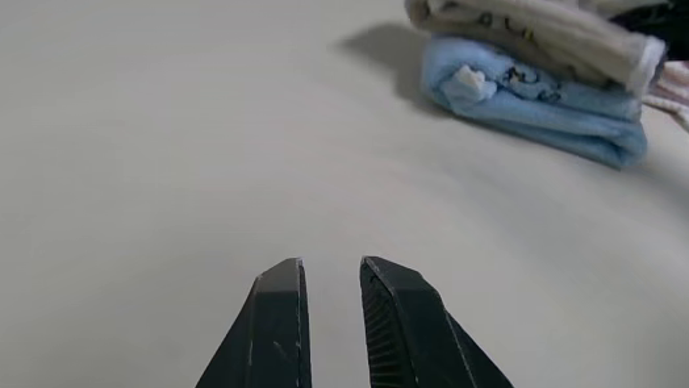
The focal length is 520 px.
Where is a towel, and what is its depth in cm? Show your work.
Position in the image: (470, 76)
Edges: (424, 64), (645, 137)
Span in pixels = √((645 - 424)² + (137 - 64)²) = 233 px
Real span ≈ 15.0 cm
Depth = focal length × real span / span in pixels = 520 × 15.0 / 233 = 33.5 cm
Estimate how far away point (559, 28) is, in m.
0.314
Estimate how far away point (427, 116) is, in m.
0.335
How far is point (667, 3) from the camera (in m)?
0.304
